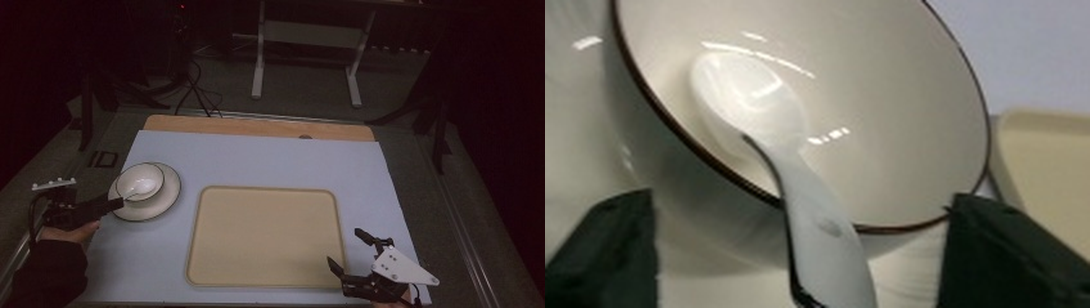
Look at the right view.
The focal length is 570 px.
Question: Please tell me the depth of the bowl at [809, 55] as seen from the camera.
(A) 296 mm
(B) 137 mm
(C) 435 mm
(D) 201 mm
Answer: D

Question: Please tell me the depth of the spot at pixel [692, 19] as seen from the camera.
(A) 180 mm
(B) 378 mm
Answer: A

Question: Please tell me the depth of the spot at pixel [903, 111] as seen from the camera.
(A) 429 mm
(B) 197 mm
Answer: B

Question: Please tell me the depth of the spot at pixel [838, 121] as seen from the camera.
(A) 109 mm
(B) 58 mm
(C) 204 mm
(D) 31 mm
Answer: C

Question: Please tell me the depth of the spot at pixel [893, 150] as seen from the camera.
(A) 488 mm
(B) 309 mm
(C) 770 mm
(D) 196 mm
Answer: D

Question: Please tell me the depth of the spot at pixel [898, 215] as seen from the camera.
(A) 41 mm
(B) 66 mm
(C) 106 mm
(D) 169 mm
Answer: D

